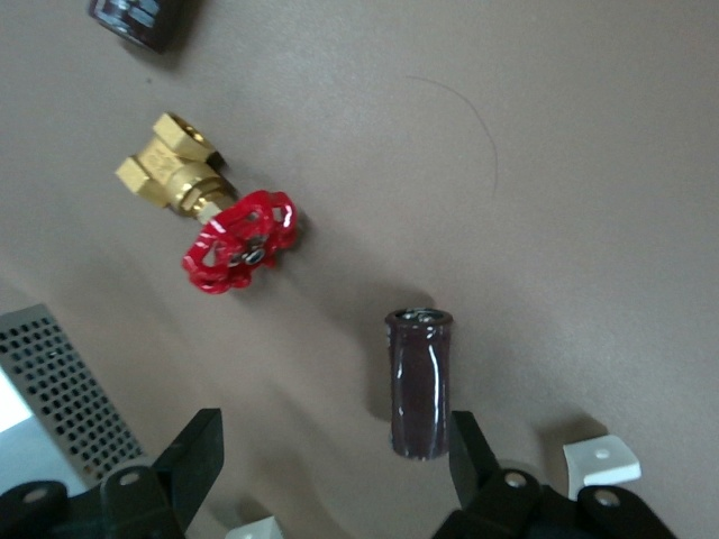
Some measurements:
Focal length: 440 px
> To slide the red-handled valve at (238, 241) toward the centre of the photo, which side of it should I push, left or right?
left
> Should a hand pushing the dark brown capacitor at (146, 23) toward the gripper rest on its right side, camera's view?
no
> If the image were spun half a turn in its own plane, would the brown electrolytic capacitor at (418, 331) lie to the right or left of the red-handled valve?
left
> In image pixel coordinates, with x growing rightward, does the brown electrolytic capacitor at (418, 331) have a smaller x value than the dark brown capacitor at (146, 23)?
no
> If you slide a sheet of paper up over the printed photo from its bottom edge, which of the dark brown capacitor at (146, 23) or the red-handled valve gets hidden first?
the red-handled valve
